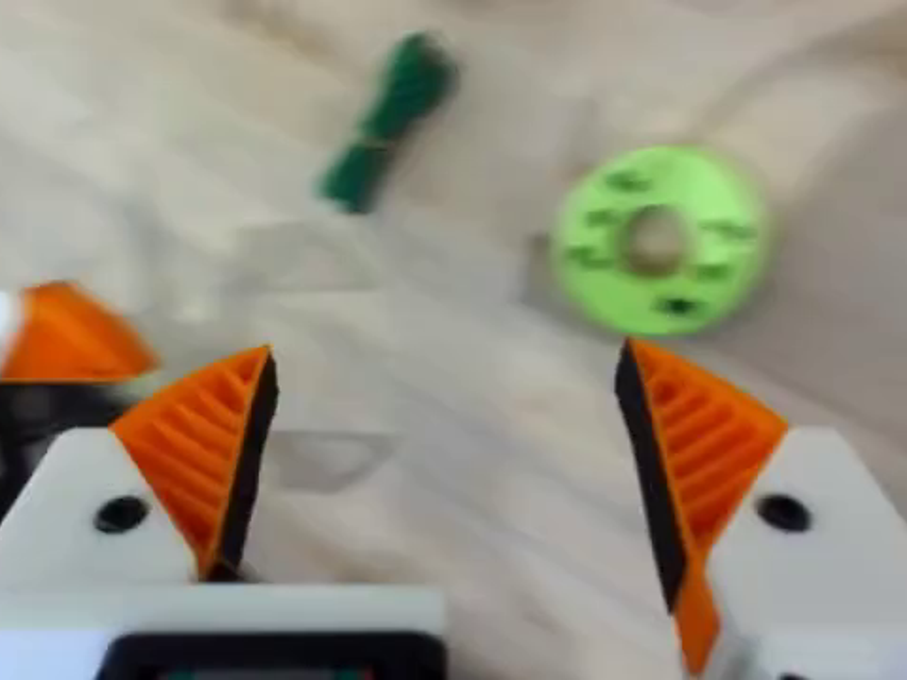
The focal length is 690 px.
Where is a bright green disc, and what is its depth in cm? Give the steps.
Position in the image: (671, 180)
Edges: (661, 148), (661, 335)
Span in pixels = 335 - 148 = 187 px
True span: about 8.6 cm
Depth = focal length * true span / span in pixels = 690 * 8.6 / 187 = 31.7 cm
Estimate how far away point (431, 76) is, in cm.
35.0
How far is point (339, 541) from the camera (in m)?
0.480
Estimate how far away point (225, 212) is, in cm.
45.1
